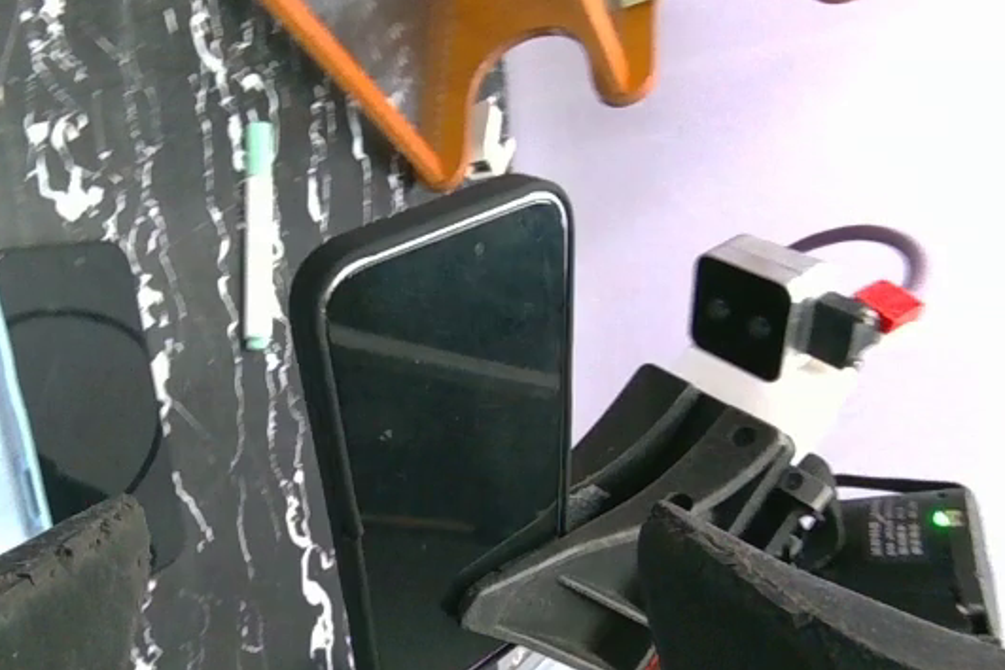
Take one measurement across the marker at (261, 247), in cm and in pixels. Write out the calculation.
Actual span ≈ 12.4 cm
Edges: (261, 122), (261, 349)
Span in pixels = 349 − 122 = 227 px
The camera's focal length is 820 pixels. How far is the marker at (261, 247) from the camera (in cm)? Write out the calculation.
Distance from the camera = focal length × actual span ÷ span in pixels = 820 × 12.4 ÷ 227 = 44.8 cm
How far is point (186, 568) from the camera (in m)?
0.39
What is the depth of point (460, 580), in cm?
22.9
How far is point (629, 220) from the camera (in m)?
0.79
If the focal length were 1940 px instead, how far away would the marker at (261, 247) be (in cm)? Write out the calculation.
Distance from the camera = focal length × actual span ÷ span in pixels = 1940 × 12.4 ÷ 227 = 106.0 cm
